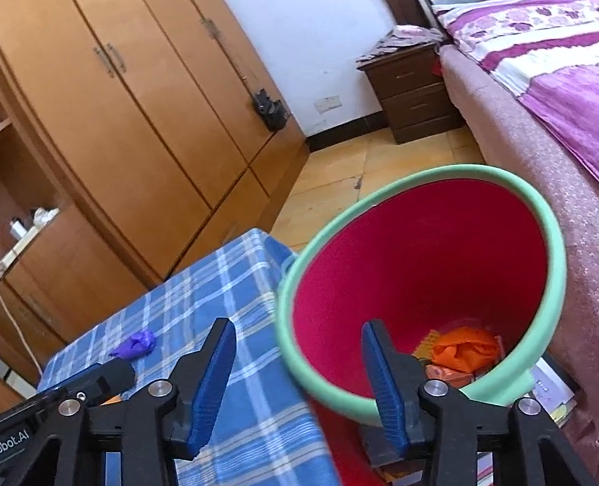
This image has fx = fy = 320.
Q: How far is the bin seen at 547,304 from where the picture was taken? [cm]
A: 15.2 cm
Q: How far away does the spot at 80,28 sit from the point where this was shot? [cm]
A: 78.4 cm
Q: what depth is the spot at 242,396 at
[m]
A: 0.258 m
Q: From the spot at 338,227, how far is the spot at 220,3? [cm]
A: 204.2 cm
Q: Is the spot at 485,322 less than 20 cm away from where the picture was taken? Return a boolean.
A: False
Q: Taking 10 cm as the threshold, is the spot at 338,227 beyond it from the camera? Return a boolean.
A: True
